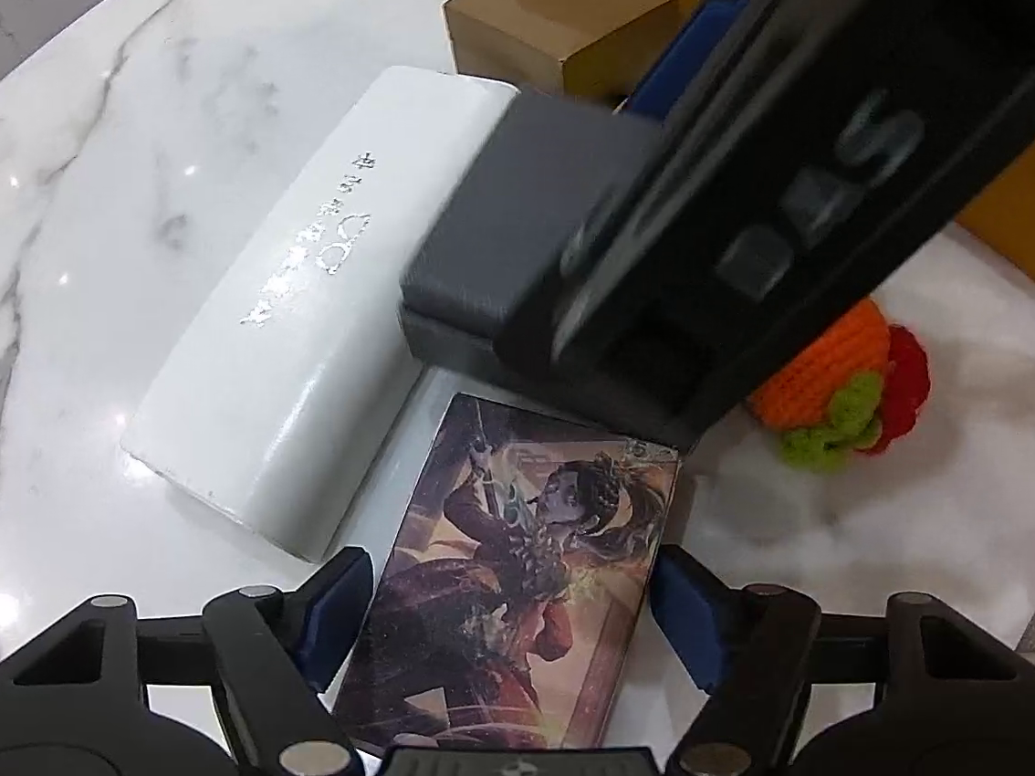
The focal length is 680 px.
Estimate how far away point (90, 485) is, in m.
0.18
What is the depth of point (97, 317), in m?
0.21
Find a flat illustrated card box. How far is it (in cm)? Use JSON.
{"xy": [507, 591], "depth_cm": 13.4}
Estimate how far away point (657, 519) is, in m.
0.14
